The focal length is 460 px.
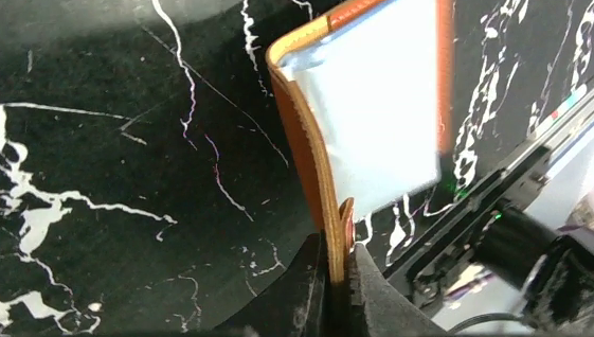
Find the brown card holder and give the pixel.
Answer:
(301,131)

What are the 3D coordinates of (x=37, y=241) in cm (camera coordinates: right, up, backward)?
(-8.3, -2.3, -15.4)

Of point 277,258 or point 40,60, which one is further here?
point 277,258

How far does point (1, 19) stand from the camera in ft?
0.40

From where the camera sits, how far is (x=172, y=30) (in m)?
0.15

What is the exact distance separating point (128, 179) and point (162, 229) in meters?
0.03

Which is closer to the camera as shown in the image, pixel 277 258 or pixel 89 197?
pixel 89 197

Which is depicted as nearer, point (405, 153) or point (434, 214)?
point (405, 153)

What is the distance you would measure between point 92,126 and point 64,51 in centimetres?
2.4

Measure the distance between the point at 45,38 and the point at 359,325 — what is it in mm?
112

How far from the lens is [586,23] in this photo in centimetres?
34.9

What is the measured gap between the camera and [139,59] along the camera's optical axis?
147 mm

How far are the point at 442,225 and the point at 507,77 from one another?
0.12 metres

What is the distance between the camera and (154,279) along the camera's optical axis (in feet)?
0.63

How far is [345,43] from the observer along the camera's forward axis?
155mm

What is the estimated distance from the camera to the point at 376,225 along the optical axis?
0.29m

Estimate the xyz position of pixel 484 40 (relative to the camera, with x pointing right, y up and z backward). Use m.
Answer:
(0.112, 0.076, -0.266)

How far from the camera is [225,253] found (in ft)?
0.69
